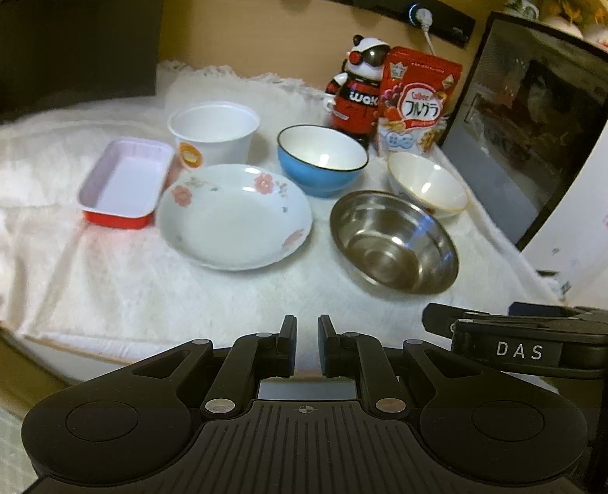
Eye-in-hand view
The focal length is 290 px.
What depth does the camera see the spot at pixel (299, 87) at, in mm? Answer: The depth is 562 mm.
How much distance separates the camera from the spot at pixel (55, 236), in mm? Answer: Estimated at 277 mm.
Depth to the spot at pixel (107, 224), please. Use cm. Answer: The spot at pixel (107, 224) sits about 30.6 cm away.
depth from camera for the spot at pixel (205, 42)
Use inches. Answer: Roughly 18.6 in from the viewpoint.
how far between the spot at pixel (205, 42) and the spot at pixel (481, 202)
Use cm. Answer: Close to 64.8 cm.
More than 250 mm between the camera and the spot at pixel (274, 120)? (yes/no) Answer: Yes.
